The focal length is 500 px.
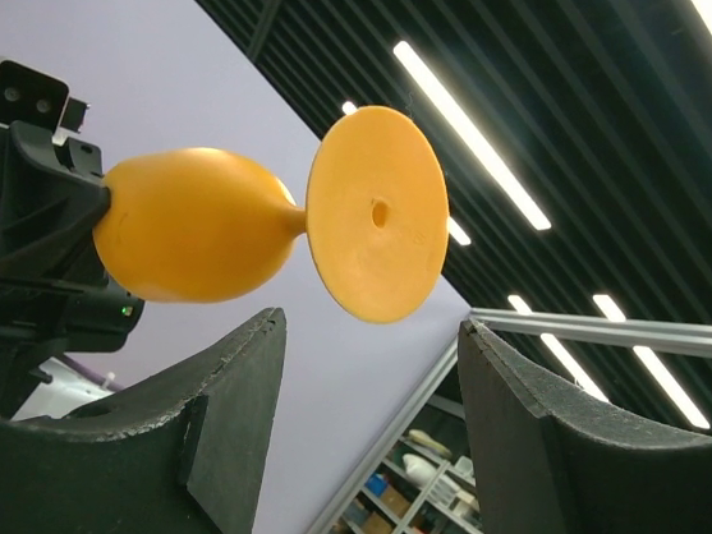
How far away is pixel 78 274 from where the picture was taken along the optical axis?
0.29 metres

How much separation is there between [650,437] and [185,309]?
34.55 inches

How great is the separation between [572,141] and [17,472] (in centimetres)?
250.5

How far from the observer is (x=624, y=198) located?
2.21m

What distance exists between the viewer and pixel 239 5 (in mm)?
3208

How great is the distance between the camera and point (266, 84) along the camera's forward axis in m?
0.93

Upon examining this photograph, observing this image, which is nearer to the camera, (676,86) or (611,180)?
(676,86)

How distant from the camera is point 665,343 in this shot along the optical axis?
2.219 feet

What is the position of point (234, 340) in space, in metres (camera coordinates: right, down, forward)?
(-0.028, 0.017, 0.118)

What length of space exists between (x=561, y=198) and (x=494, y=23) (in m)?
0.95

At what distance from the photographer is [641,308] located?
2.73m

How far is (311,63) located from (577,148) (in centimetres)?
176.1

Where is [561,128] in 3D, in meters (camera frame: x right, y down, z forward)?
(0.944, -0.636, 2.247)

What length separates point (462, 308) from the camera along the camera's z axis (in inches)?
42.88

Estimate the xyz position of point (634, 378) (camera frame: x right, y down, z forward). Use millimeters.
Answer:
(1916, 769, 3355)

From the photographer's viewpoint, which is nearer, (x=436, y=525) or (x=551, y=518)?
(x=551, y=518)

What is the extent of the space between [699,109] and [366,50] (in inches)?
63.86

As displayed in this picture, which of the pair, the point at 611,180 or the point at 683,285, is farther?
the point at 683,285

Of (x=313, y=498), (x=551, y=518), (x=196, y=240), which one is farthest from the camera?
(x=313, y=498)

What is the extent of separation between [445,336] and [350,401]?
248mm

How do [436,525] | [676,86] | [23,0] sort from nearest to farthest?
[23,0]
[676,86]
[436,525]

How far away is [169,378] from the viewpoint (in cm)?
9.3

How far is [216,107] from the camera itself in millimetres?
897
